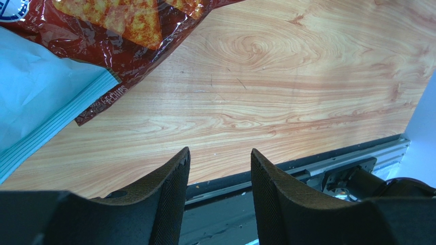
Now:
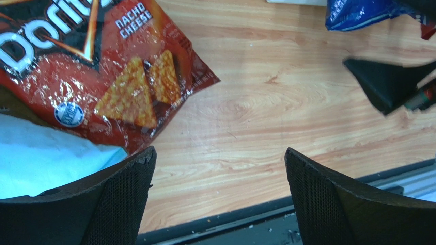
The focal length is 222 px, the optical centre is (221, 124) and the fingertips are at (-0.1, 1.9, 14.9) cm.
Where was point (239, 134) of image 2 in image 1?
[250, 84]
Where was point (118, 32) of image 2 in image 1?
out of view
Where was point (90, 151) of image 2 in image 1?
[48, 65]
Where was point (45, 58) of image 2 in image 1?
out of view
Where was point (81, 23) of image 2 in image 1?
out of view
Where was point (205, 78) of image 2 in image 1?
out of view
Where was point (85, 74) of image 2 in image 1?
out of view
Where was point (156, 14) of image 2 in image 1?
out of view
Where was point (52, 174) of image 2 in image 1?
out of view
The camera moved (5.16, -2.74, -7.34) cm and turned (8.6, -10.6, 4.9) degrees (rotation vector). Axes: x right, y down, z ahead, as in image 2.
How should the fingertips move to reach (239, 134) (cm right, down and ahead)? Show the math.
Match in image 1: (250, 84)
Lens distortion: small
Corrected for the turn = (250, 84) rotated by (-8.6, 10.6, -4.9) degrees = (290, 113)
Parallax in x = 290 − 239 = 51 px
Pixels from centre = 290 − 221 = 69 px
Depth = (focal length × move right − pixels from centre × move ahead) ÷ parallax = (222 × 5.16 − 69 × (-7.34)) ÷ 51 = (1145.52 − (-506.46)) ÷ 51 = 1651.98 ÷ 51 = 32.4 cm
Right of the camera = (x − centre x) × depth ÷ focal length = (239 − 221) × 32.4 ÷ 222 = 2.6 cm
Down from the camera = (y − centre y) × depth ÷ focal length = (134 − 124) × 32.4 ÷ 222 = 1.5 cm
Offset = (right, down, depth) − fingertips = (2.6, 1.5, 32.4) − (-0.1, 1.9, 14.9) = (2.7, -0.4, 17.5) cm
Would the fingertips close on that exact spot? no
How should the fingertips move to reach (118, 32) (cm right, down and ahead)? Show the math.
Match in image 1: out of view, so can't triangulate
Depth ≈ 21.1 cm
Right of the camera ≈ -9.8 cm
Down from the camera ≈ -8.9 cm
Offset = (right, down, depth) − fingertips = (-9.8, -8.9, 21.1) − (-0.1, 1.9, 14.9) = (-9.7, -10.8, 6.2) cm
Would the fingertips close on that exact spot? no
